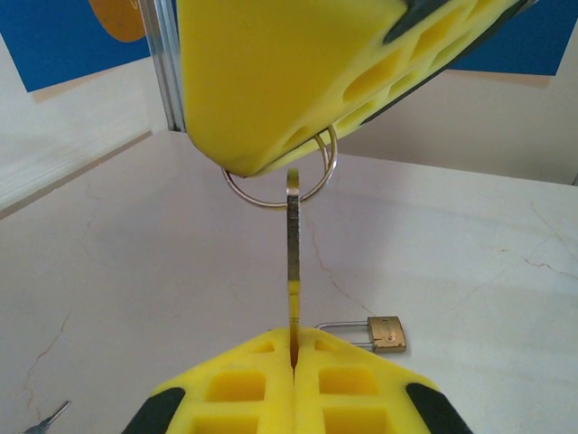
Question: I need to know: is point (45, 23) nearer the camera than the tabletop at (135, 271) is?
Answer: no

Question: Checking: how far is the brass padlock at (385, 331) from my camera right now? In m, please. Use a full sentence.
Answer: The distance from the camera to the brass padlock at (385, 331) is 0.286 m.

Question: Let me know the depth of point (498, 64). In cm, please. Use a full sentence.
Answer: Looking through the camera, point (498, 64) is about 50.8 cm away.

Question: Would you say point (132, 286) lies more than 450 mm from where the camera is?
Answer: no

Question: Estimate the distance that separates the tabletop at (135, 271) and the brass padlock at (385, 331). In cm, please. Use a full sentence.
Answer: The real-world distance between the tabletop at (135, 271) and the brass padlock at (385, 331) is approximately 25.3 cm.

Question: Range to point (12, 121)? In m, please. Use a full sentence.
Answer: The camera is separated from point (12, 121) by 0.470 m.

